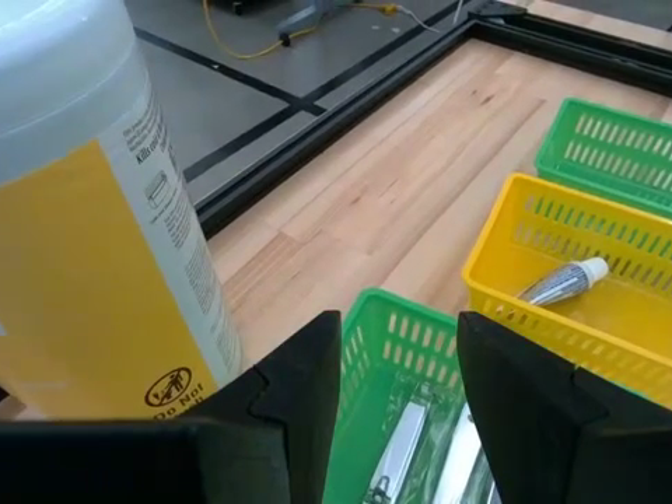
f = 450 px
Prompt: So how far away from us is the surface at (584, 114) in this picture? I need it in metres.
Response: 0.377

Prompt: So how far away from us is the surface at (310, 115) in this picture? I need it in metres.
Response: 2.004

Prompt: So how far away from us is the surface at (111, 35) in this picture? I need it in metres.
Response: 0.131

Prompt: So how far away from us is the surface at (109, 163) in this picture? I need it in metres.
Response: 0.136

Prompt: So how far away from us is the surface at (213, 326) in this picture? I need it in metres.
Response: 0.227

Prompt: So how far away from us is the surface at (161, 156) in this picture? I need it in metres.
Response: 0.161

